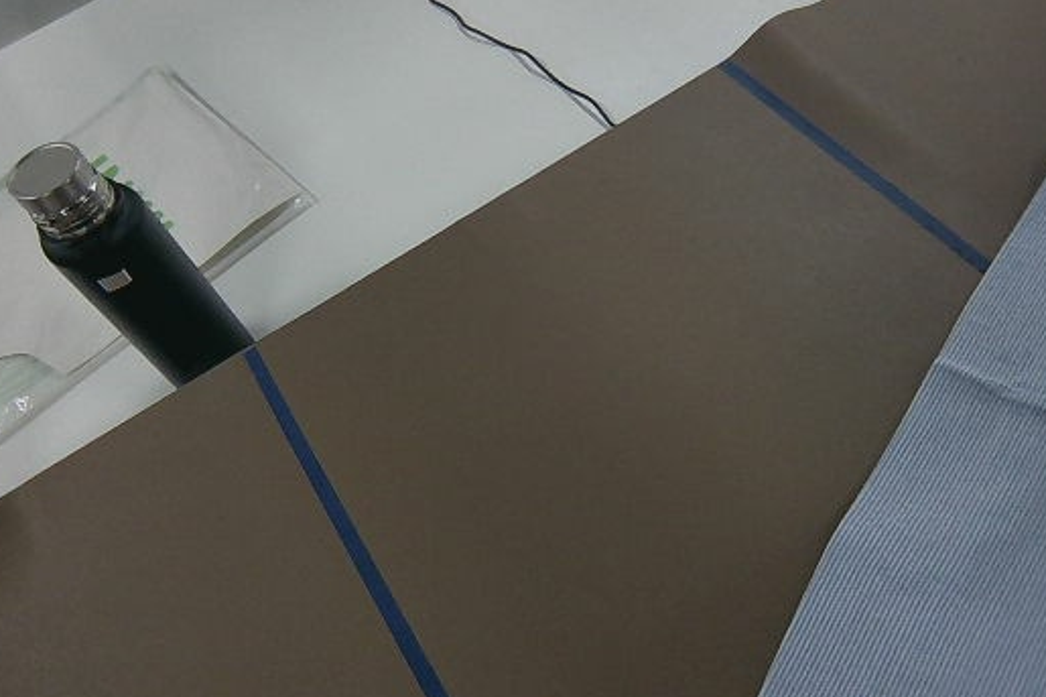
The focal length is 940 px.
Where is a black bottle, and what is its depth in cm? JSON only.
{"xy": [100, 232], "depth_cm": 59.5}
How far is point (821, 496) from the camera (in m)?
0.510
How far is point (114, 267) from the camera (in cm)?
60.4
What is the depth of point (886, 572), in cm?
48.1
